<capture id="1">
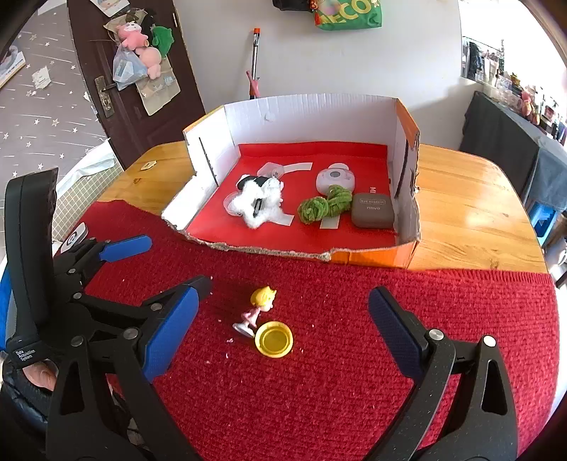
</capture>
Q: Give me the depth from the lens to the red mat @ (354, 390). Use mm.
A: Around 127 mm
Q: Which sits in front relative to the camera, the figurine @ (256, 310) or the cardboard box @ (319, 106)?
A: The figurine
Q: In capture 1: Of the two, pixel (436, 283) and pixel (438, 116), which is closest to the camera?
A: Pixel (436, 283)
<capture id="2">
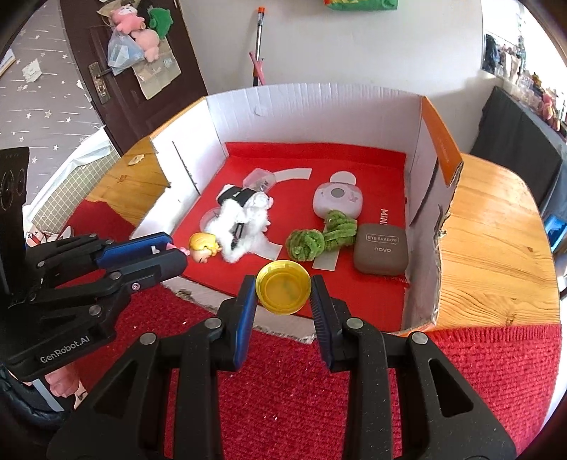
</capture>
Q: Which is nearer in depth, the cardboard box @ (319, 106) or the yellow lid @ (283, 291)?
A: The yellow lid
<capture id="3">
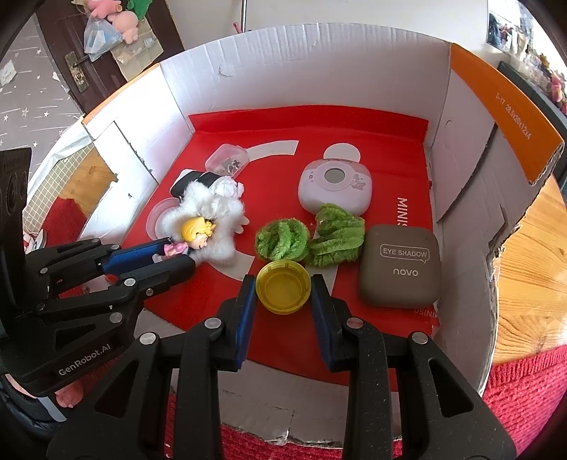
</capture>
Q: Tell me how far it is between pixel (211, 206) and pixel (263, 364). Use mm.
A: Around 106 mm
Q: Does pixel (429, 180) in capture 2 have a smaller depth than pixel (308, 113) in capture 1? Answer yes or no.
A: Yes
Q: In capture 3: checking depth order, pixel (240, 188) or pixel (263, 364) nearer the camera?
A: Pixel (263, 364)
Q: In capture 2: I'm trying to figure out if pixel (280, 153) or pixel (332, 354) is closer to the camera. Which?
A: Pixel (332, 354)
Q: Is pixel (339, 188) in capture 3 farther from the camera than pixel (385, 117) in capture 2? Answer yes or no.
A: No
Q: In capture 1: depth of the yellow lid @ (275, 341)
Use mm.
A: Around 165 mm
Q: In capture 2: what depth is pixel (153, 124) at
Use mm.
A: Around 1079 mm
